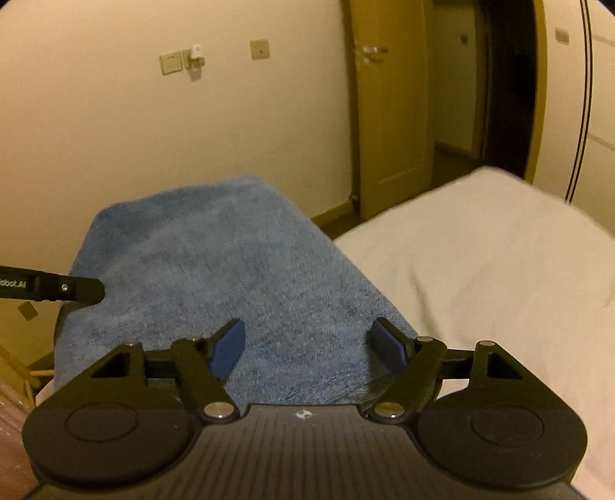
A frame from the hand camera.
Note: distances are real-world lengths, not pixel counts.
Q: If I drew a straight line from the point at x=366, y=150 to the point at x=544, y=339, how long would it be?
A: Estimated: 143.7 cm.
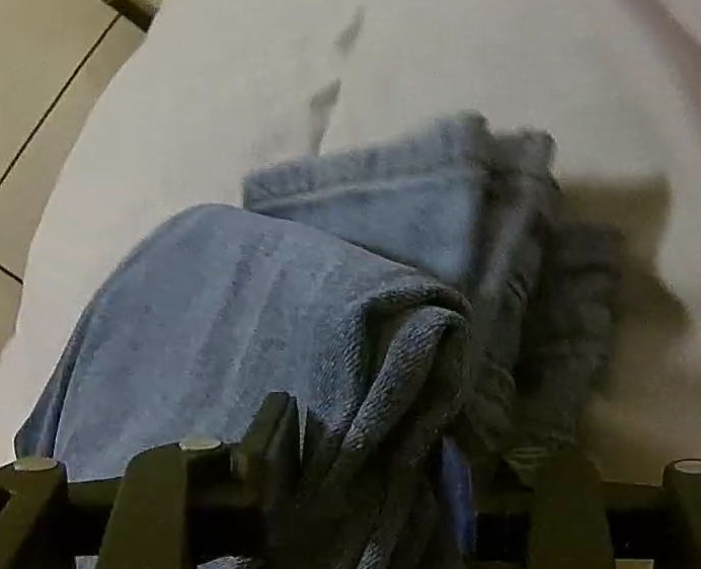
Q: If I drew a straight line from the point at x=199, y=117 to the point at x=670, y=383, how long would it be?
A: Estimated: 43.4 cm.
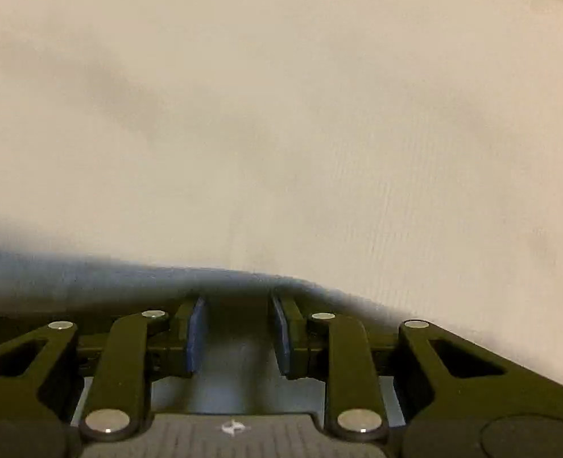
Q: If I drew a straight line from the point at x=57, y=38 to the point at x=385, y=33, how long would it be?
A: Estimated: 31.6 cm.
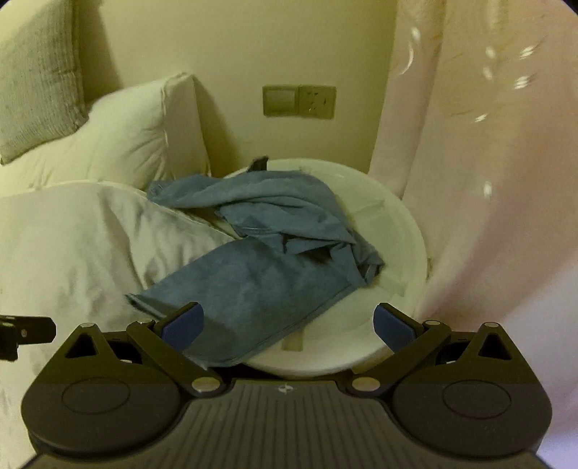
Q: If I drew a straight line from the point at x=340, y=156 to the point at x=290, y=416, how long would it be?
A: Estimated: 78.5 cm.
